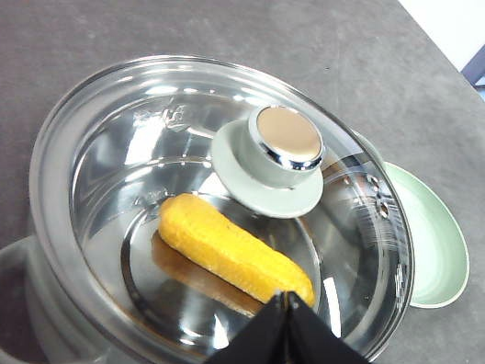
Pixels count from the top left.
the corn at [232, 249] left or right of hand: Left.
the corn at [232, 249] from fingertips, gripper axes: Left by 3.9 centimeters / down by 5.4 centimeters / forward by 16.2 centimeters.
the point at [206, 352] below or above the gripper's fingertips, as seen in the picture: Below.
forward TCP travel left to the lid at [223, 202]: 20.5 centimeters.
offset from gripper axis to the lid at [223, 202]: Left by 5.0 centimeters / down by 3.2 centimeters.
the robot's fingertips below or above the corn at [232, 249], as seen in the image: Below.
